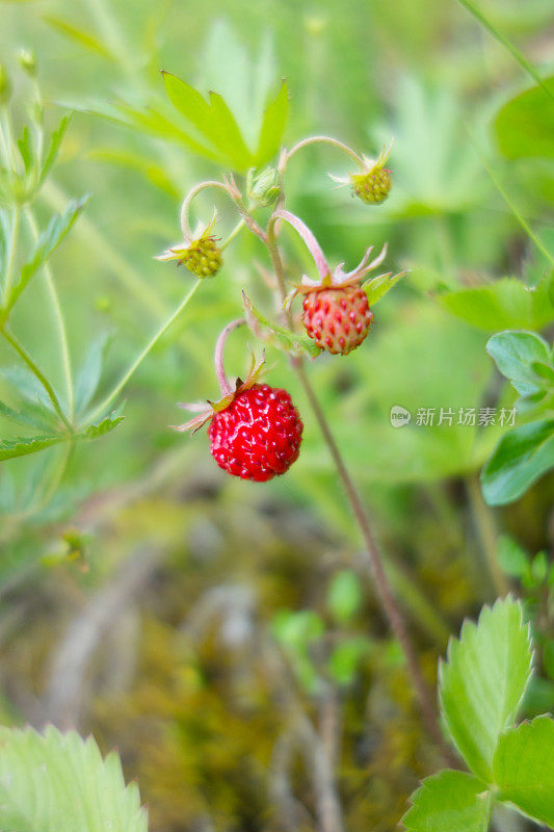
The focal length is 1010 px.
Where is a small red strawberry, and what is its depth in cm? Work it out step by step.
Position in the image: (248, 423)
Edges: (219, 336), (273, 475)
Span in pixels = sqrt((273 - 219)^2 + (475 - 336)^2) = 149 px
Real span: about 1.9 cm
Distance = focal length * real span / span in pixels = 1010 * 1.9 / 149 = 12.9 cm
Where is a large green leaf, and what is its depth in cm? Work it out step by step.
Position in the image: (485, 681)
Edges: (469, 767), (502, 600)
Span in pixels = sqrt((502 - 469)^2 + (767 - 600)^2) = 170 px
Real span: about 2.2 cm
Distance = focal length * real span / span in pixels = 1010 * 2.2 / 170 = 13.1 cm
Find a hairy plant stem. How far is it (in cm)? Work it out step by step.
Position in the image: (364, 528)
Edges: (264, 237), (447, 757)
Span in pixels = sqrt((447 - 264)^2 + (757 - 237)^2) = 551 px
Real span: about 7.9 cm
Distance = focal length * real span / span in pixels = 1010 * 7.9 / 551 = 14.5 cm
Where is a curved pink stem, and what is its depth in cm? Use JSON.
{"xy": [220, 355], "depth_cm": 13.2}
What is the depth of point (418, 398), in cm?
19.5
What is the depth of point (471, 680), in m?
0.13
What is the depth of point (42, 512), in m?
0.18
